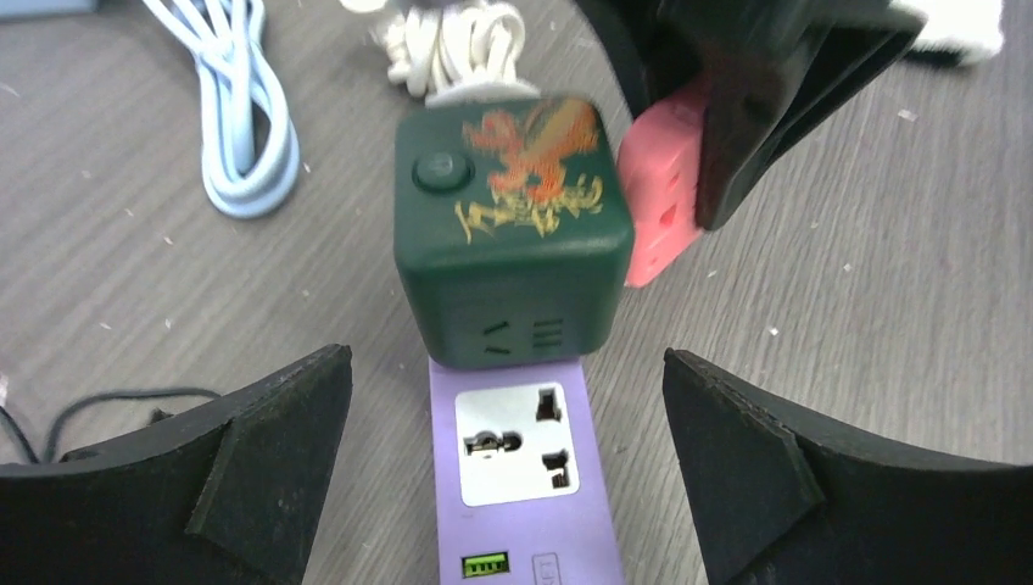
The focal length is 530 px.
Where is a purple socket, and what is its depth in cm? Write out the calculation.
Pixel: (553, 536)
Opposite edges: (435, 477), (601, 469)
Size in pixels = sqrt((601 - 435)**2 + (477 - 469)**2) = 166 px
Real size ~ 4.8 cm
Distance from the camera = focal length * real size / size in pixels = 530 * 4.8 / 166 = 15.3 cm
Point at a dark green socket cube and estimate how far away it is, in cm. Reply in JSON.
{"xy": [514, 232], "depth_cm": 11.9}
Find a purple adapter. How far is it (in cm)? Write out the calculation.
Pixel: (525, 521)
Opposite edges: (435, 477), (601, 469)
Size in pixels = sqrt((601 - 435)**2 + (477 - 469)**2) = 166 px
Real size ~ 4.8 cm
Distance from the camera = focal length * real size / size in pixels = 530 * 4.8 / 166 = 15.3 cm
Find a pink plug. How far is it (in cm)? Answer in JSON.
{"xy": [662, 146], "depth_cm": 14.0}
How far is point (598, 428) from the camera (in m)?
0.189
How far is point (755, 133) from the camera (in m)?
0.124
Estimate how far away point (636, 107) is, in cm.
15.4
